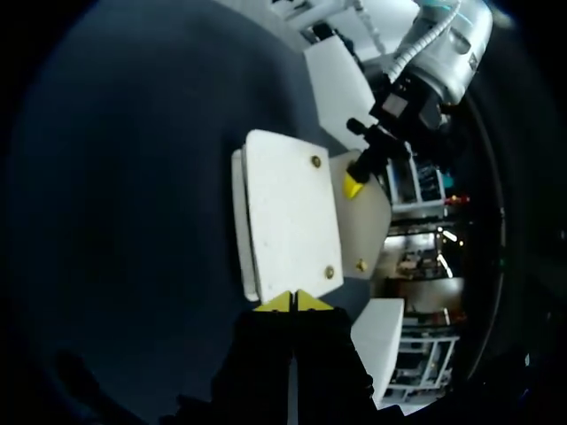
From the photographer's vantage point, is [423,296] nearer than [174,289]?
No

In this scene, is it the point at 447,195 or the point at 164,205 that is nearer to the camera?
the point at 164,205

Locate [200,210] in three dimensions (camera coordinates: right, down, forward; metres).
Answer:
(-0.102, -0.011, 0.190)

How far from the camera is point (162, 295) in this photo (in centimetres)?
14.1

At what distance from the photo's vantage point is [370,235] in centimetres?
24.5

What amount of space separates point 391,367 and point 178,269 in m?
0.707

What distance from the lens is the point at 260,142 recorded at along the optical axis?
188mm

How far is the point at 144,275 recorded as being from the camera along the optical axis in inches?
5.12

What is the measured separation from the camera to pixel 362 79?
1.664ft

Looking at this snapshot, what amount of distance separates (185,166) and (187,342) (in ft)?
0.632

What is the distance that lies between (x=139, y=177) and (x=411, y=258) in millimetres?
4737

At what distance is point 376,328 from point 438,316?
2912 mm

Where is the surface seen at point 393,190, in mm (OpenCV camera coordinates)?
(1360, -403, 2264)

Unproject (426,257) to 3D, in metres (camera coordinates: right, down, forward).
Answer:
(3.066, 0.841, 3.480)

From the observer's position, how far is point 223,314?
193 mm

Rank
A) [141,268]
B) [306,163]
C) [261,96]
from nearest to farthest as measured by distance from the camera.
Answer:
[141,268] → [306,163] → [261,96]

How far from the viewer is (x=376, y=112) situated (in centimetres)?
18.4

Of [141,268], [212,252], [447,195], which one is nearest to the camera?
[141,268]

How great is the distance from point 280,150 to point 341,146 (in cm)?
44.5

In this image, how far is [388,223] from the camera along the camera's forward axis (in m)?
0.222

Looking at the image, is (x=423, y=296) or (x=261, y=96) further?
(x=423, y=296)

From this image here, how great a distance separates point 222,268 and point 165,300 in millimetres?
80

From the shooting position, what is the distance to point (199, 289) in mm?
176
